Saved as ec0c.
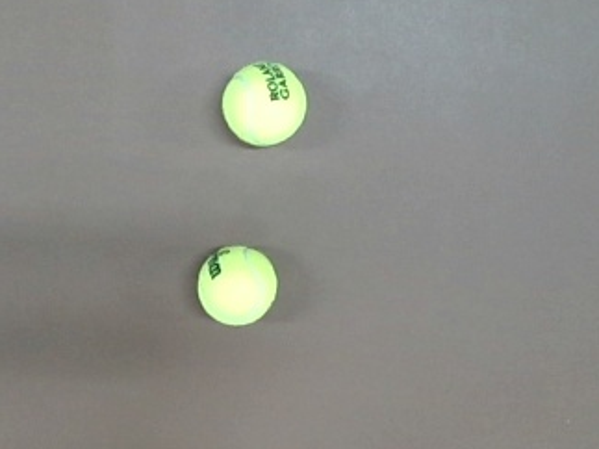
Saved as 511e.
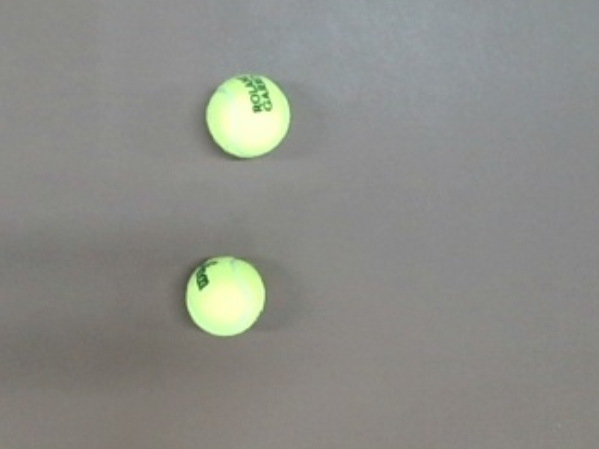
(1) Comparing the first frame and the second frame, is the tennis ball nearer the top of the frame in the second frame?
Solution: Yes
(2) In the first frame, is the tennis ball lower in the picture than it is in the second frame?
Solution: Yes
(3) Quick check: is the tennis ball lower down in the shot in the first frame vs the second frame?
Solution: Yes
